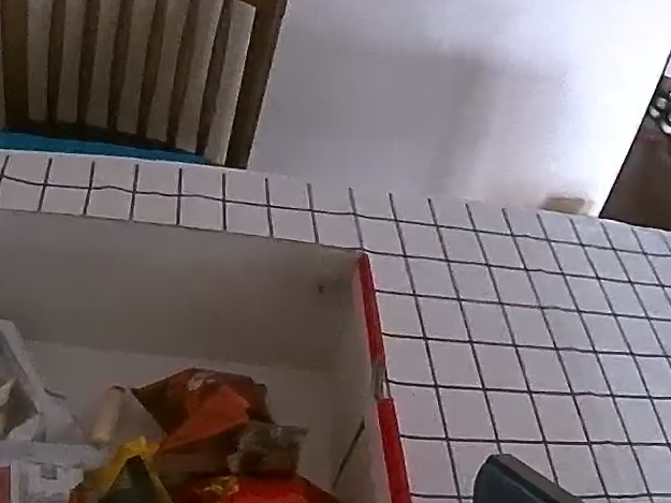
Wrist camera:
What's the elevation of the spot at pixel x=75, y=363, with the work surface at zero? ~0.0 inches
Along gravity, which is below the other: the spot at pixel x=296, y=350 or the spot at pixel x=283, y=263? the spot at pixel x=296, y=350
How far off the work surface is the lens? ~15.4 inches
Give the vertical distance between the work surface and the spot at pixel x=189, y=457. ~2.1 inches
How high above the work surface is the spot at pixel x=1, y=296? ~1.4 inches
